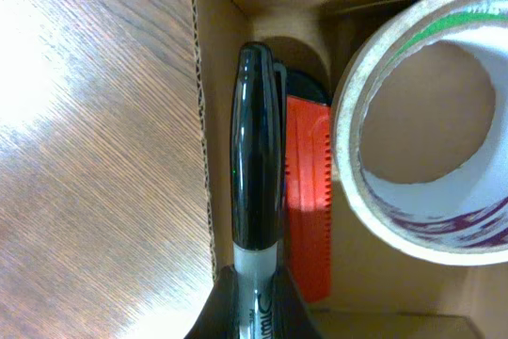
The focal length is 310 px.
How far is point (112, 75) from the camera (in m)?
0.175
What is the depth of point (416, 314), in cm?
20.2
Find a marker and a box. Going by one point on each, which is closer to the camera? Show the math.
Marker: pixel (258, 118), depth ≈ 7.5 cm
Box: pixel (403, 297), depth ≈ 19.9 cm
Comparison: 7.5 < 19.9
Closer to the camera: marker
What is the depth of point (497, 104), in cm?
15.6
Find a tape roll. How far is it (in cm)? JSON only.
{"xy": [478, 217], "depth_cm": 12.7}
